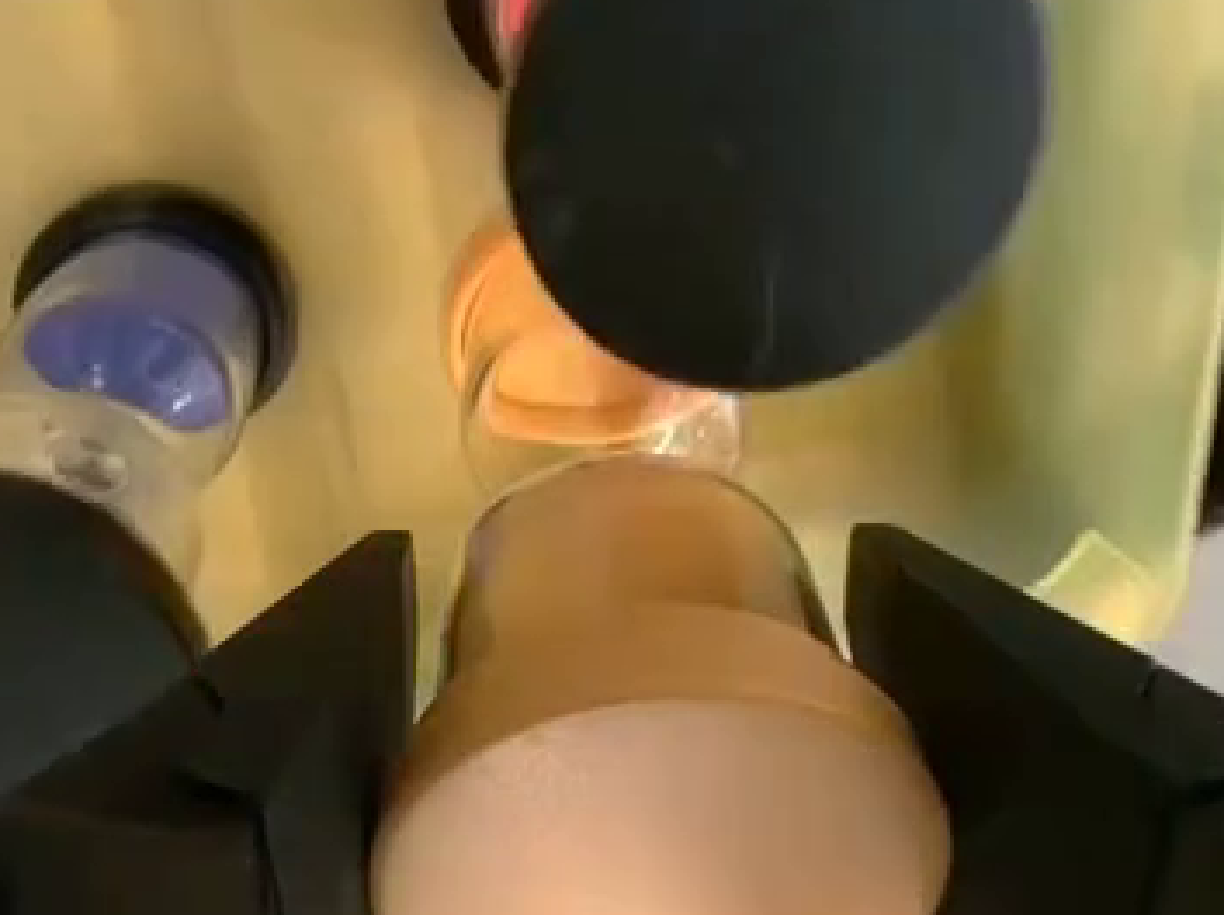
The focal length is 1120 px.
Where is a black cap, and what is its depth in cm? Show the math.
Position in the image: (781, 95)
Endpoints: (507, 112), (1041, 112)
Span in pixels = 1041 - 507 = 534 px
Actual span: about 4.3 cm
Depth = focal length * actual span / span in pixels = 1120 * 4.3 / 534 = 9.0 cm
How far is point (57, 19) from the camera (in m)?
0.17
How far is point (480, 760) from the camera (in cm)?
6.9
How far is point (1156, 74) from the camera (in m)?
0.14
